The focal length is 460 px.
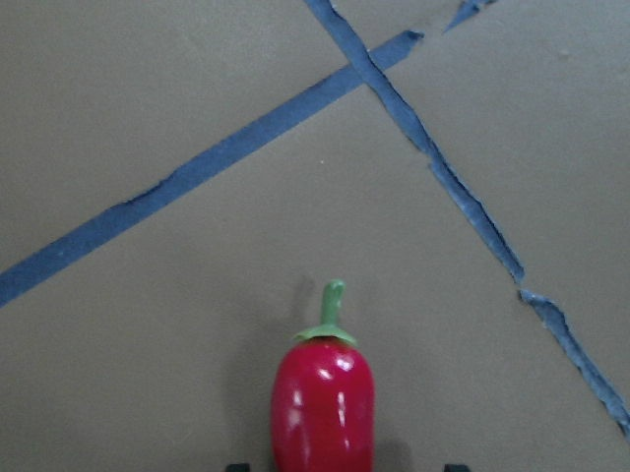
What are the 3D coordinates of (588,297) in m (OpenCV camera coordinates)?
(0.109, 0.023, 0.182)

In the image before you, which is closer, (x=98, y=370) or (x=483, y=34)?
(x=98, y=370)

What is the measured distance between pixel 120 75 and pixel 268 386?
0.416ft

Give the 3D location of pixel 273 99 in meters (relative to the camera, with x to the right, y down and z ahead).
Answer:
(-0.016, -0.054, 0.178)

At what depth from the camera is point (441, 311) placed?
0.173 metres

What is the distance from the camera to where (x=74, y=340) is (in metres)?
0.154

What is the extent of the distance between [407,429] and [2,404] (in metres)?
0.136

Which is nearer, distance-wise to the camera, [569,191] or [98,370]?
[98,370]

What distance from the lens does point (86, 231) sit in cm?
16.0

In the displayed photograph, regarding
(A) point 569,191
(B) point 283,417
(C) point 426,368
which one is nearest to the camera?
(B) point 283,417

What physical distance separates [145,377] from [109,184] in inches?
2.71

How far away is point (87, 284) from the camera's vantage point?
15.7cm

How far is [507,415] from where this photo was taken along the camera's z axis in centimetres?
17.0

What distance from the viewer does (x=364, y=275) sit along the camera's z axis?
6.74 inches

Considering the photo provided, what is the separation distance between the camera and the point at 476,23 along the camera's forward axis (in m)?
0.196

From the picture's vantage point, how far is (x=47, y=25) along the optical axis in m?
0.170

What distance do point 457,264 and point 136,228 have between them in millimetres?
120

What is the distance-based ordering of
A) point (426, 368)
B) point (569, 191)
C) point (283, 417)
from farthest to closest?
point (569, 191) → point (426, 368) → point (283, 417)

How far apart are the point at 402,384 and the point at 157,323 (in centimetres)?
9.0

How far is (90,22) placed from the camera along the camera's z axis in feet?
0.567

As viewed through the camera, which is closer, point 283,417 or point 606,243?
point 283,417

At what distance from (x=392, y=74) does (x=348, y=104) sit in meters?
0.023

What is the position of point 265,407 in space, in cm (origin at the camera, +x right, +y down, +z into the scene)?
(-1.7, 5.8, 15.8)
